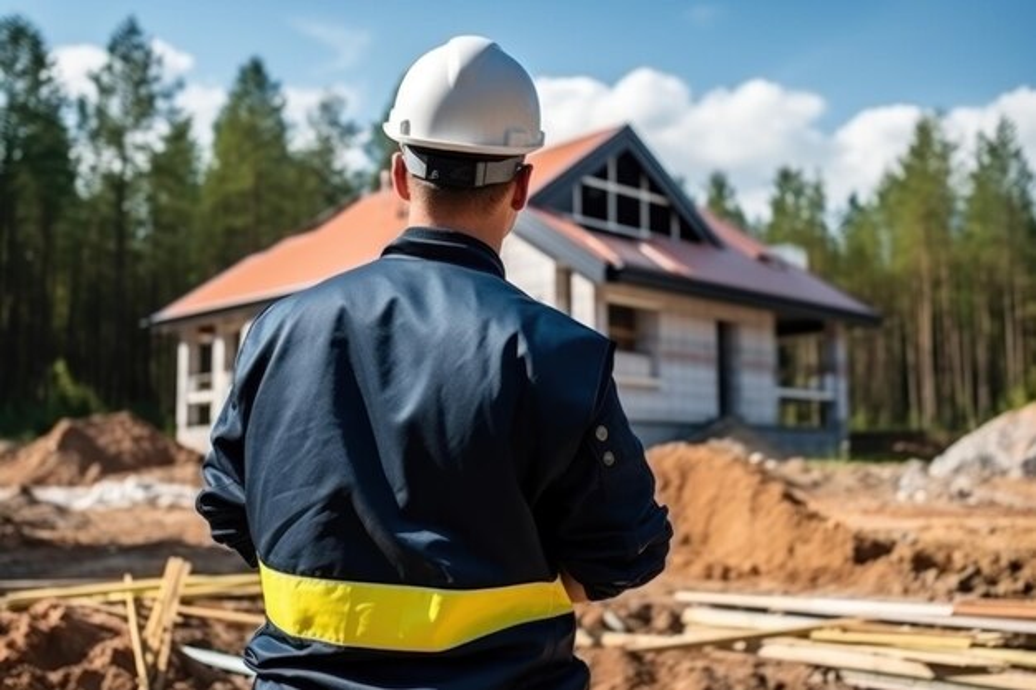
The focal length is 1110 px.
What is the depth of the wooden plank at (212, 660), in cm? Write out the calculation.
Opposite edges: (181, 651), (249, 667)
True size ≈ 31.1 cm
Size in pixels = sqrt((249 - 181)^2 + (667 - 651)^2) = 70 px
Depth = focal length * true size / size in pixels = 1110 * 31.1 / 70 = 493.2 cm
